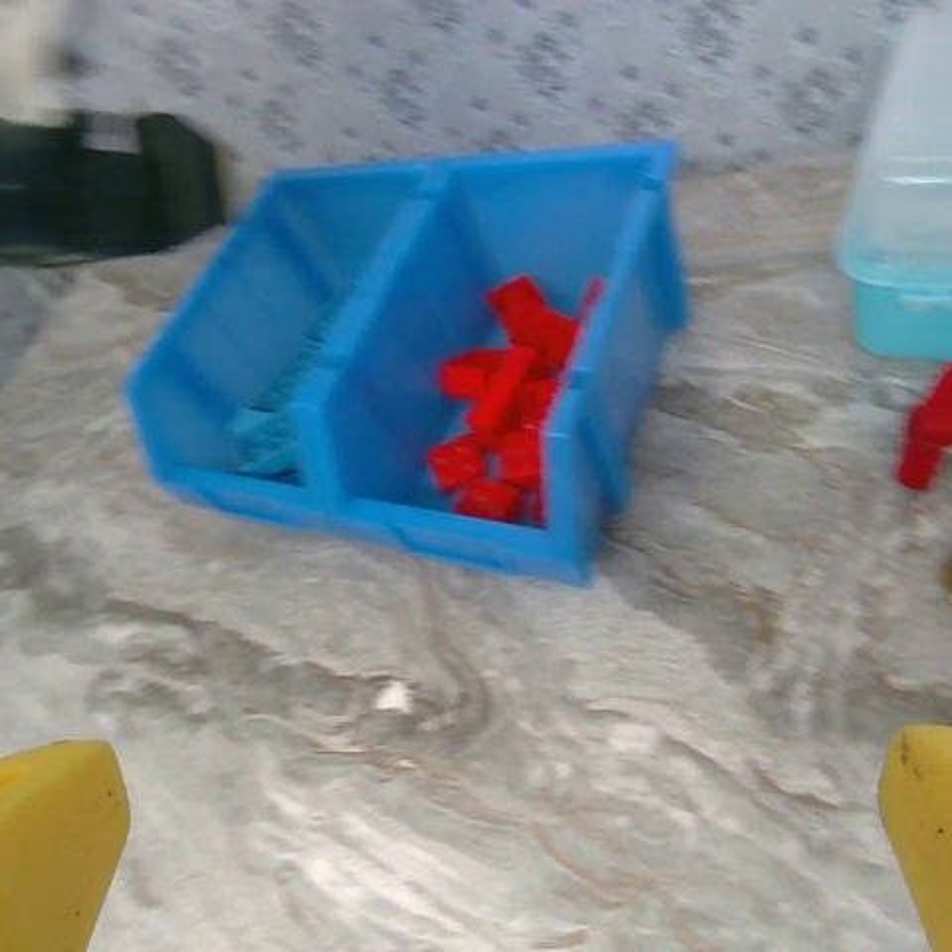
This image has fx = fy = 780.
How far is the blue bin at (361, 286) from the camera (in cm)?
49.2
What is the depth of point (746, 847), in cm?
33.1
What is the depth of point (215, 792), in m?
0.432
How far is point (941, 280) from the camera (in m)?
0.368
